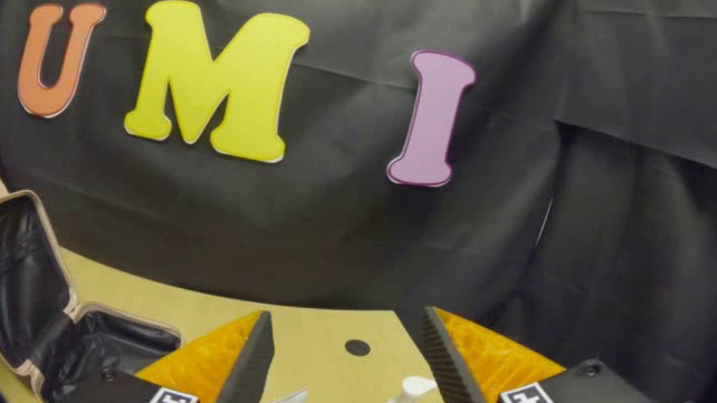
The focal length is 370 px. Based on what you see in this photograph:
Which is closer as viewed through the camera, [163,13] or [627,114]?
[163,13]

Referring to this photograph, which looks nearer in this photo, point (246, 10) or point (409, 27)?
point (246, 10)

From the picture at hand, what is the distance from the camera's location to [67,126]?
59.8cm

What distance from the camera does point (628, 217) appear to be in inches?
28.19

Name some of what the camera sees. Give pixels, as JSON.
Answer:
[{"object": "suitcase lid", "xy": [1, 279]}]

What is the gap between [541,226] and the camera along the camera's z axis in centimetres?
92.9

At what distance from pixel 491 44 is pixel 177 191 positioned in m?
0.811

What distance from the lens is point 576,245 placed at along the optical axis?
2.737 ft

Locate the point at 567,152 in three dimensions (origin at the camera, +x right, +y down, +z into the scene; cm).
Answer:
(59.6, -14.0, 87.3)

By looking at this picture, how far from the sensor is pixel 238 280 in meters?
0.763

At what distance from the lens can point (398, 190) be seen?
78.2cm

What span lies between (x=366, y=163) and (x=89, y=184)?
64.2cm

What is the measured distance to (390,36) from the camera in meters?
0.681

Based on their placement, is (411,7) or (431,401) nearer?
(431,401)

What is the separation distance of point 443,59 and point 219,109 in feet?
1.626

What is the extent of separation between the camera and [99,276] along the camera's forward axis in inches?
25.79

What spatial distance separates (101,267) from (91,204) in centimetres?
17.9

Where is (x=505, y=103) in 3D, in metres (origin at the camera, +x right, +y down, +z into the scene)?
(0.371, -0.269, 0.801)
